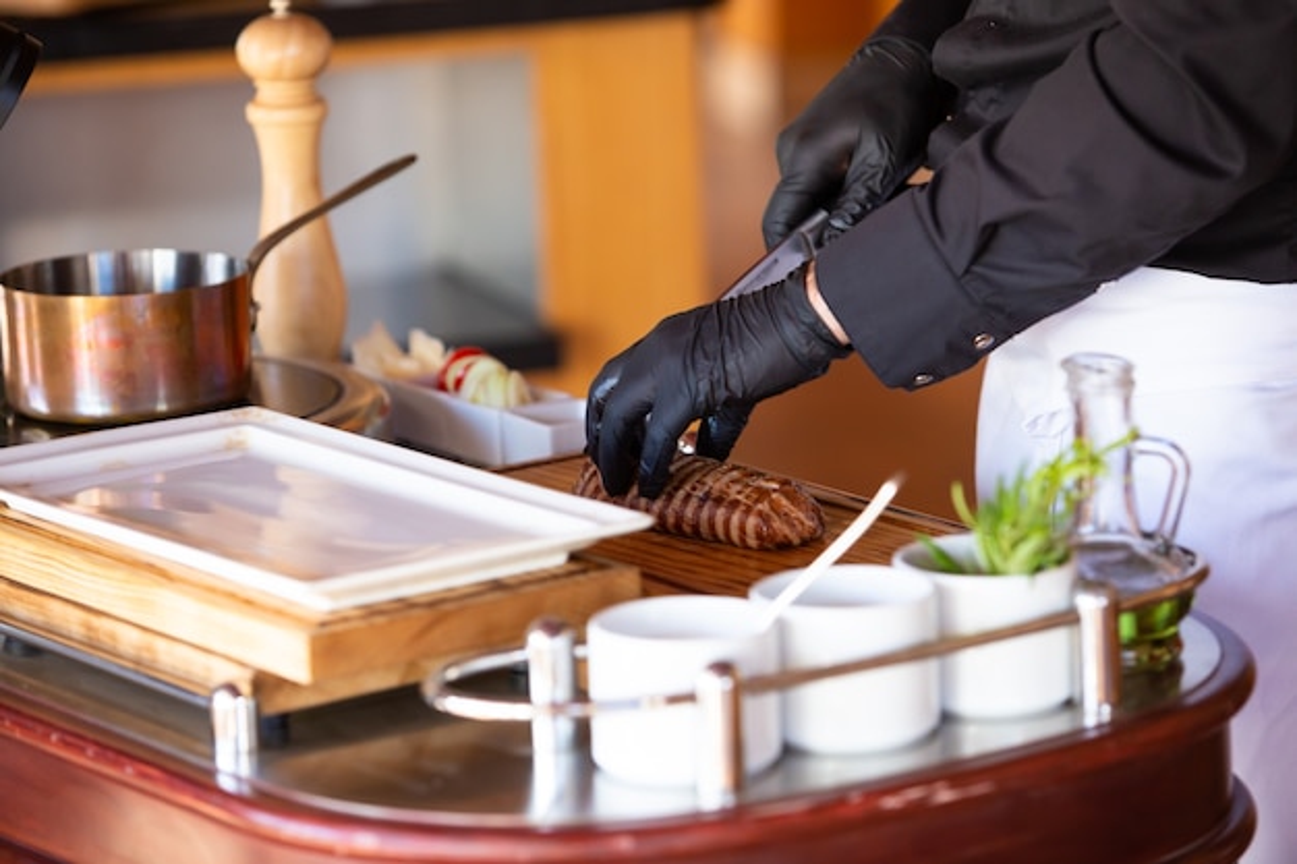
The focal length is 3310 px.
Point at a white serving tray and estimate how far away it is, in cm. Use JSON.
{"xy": [485, 425], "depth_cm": 223.8}
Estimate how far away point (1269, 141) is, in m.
1.842
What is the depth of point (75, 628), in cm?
170.2
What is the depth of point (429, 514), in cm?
173.0
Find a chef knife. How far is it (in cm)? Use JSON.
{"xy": [784, 255], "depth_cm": 208.6}
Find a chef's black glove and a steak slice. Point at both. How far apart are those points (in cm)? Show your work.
Chef's black glove: pixel (701, 380), depth ≈ 188.5 cm
Steak slice: pixel (722, 504), depth ≈ 185.0 cm
Offset in the image plane ≈ 7.1 cm
Depth offset = 188.5 − 185.0 = 3.5 cm
Distance = √(offset in the image plane² + depth offset²) = √(7.1² + 3.5²) = 7.9 cm
